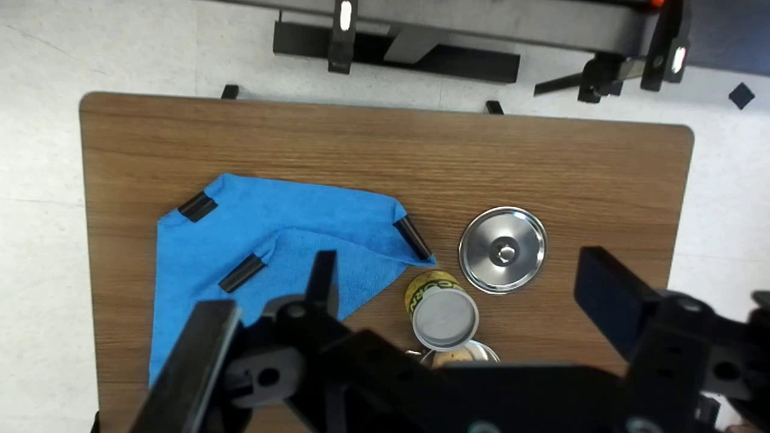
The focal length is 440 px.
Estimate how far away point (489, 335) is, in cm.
51.0
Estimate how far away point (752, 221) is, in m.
1.416
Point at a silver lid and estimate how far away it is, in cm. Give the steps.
Location: (503, 242)
Edge pixels: (459, 250), (545, 250)
Span in the image = 545 - 459 = 86 px
Real span ≈ 9.6 cm
Depth = focal length × real span / span in the image = 440 × 9.6 / 86 = 49.1 cm
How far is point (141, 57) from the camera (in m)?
1.186
